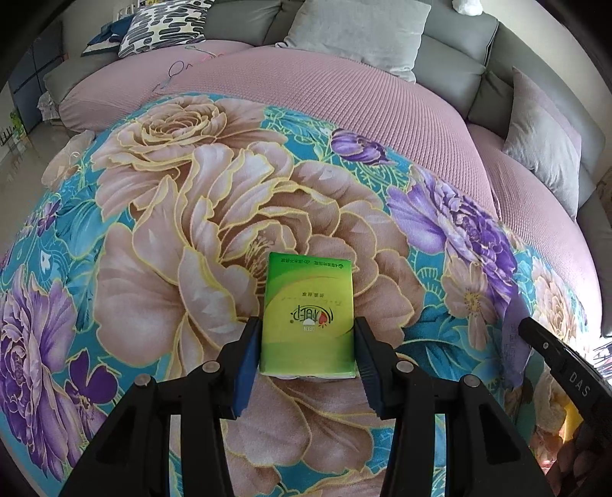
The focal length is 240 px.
required jaw opening for the green tissue pack at <306, 335>: 4.4 cm
the green tissue pack at <306, 335> z-depth: 10.5 cm
